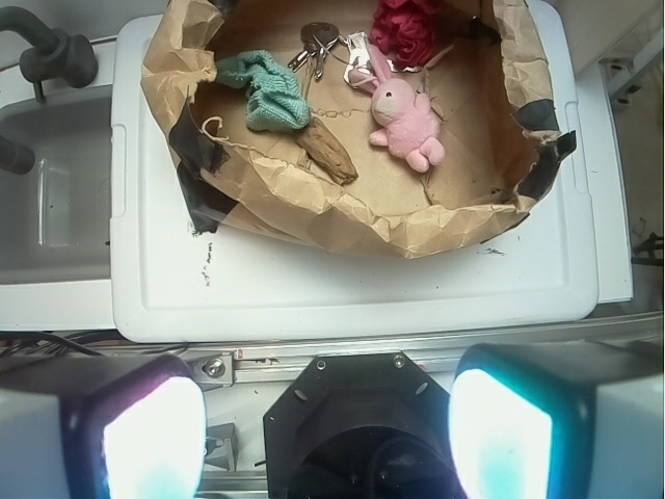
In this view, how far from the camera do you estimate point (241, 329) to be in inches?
11.13

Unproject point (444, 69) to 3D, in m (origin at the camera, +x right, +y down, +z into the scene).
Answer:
(0.112, -0.161, 0.289)

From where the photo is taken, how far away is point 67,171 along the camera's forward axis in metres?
0.32

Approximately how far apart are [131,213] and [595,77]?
43.5 centimetres

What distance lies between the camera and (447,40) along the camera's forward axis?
280 mm

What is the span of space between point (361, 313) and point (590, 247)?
20.5 centimetres

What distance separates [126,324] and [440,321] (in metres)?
0.27

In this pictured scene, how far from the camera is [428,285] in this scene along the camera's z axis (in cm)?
27.9

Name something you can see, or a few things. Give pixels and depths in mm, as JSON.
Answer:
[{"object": "blue cloth", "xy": [268, 92], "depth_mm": 254}, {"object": "white lid", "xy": [353, 282], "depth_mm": 282}]

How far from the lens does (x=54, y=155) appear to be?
0.32m

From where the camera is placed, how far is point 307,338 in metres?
0.28

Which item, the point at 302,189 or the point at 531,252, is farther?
the point at 531,252

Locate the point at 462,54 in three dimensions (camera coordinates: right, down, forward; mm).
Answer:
(128, -174, 287)

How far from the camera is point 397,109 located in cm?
26.3

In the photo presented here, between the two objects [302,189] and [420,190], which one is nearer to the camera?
[302,189]

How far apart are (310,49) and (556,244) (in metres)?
0.27

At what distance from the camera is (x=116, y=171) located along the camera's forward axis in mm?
295
